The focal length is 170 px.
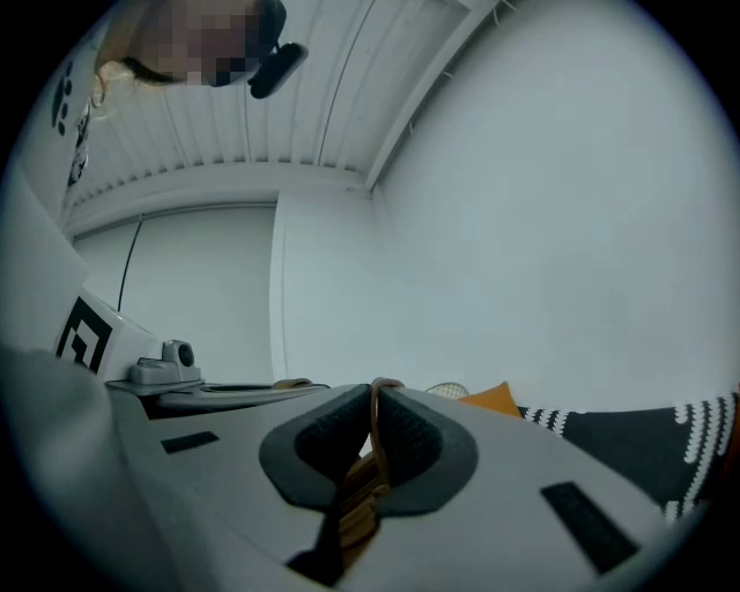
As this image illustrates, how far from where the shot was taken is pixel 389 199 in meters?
1.84

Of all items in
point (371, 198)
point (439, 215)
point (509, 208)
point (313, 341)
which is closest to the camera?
point (509, 208)

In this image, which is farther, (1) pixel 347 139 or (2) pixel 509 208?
(1) pixel 347 139

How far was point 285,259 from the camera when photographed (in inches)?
57.89

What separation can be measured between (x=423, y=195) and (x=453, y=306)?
0.95 meters

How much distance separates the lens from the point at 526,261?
661 mm

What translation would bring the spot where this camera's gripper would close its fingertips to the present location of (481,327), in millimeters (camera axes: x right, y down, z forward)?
(628, 125, 784)

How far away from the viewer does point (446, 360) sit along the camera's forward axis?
3.617 feet

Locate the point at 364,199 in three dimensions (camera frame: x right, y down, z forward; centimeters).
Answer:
(-8.7, -119.7, 199.7)

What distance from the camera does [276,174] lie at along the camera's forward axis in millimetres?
1585

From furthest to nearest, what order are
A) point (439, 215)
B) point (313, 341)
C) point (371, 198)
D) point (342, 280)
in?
point (371, 198)
point (342, 280)
point (313, 341)
point (439, 215)

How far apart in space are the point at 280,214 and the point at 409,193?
1.29 metres

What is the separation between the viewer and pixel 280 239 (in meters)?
1.50

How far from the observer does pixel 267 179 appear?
1.54 metres

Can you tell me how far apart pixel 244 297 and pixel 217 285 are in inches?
12.75

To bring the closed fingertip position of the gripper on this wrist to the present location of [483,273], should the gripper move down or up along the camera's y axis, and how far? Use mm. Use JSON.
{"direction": "up", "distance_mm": 182}

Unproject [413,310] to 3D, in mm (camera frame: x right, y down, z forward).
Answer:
(350, 118, 1448)

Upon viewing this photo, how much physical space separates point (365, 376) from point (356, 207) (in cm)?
180.8

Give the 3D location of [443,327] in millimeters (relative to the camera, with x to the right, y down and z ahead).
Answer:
(494, 217, 1150)

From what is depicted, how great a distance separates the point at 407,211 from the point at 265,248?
1.50 m

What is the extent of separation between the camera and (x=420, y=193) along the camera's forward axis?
53.70 inches

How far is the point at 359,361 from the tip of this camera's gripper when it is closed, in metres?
1.47

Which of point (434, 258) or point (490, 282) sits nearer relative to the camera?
point (490, 282)

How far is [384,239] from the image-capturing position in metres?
1.85

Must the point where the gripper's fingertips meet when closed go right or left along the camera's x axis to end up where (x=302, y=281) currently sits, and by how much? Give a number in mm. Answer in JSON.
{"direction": "left", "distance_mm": 605}

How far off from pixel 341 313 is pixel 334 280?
12.52 inches

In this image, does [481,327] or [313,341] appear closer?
[481,327]
